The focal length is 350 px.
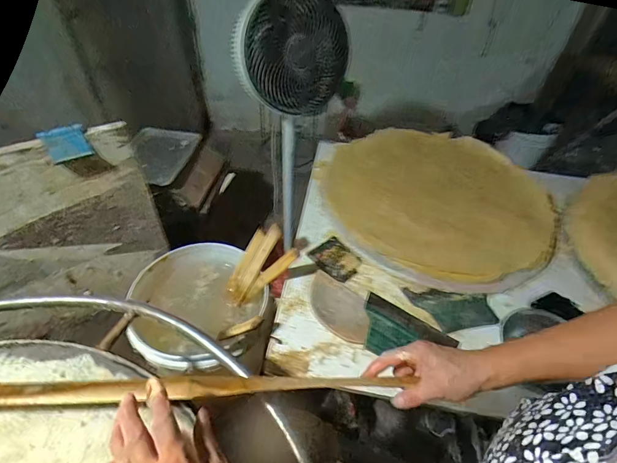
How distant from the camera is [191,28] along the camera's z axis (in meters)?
2.002

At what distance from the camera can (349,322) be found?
2.270 ft

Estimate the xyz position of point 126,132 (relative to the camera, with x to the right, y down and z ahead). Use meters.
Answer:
(-0.360, -0.194, 0.685)

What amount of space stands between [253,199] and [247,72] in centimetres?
82.6

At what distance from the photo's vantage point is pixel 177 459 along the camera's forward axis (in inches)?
11.21

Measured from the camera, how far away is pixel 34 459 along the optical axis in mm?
371

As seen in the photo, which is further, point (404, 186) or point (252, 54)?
point (404, 186)

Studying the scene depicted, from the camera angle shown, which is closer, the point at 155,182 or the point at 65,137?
the point at 65,137

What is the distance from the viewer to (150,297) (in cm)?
78.4

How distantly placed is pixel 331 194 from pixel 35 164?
2.088 ft

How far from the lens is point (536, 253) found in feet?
2.798

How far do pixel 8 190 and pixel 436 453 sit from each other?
53.55 inches

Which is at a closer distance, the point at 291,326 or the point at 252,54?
the point at 291,326

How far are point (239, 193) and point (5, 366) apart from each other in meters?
1.213

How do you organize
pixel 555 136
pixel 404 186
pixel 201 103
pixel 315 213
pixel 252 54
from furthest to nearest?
pixel 201 103 → pixel 555 136 → pixel 404 186 → pixel 315 213 → pixel 252 54

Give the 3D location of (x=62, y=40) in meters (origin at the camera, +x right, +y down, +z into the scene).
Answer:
(-0.755, -0.586, 1.068)

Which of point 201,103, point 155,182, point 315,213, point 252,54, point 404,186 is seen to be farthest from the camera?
point 201,103

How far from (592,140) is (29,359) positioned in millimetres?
2535

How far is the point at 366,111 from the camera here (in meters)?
1.963

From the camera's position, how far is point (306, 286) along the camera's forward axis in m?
0.762

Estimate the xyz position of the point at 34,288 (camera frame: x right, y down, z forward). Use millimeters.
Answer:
(-590, 123, 748)

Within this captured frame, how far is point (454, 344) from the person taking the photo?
2.263 feet

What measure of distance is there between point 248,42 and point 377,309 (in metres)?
0.652
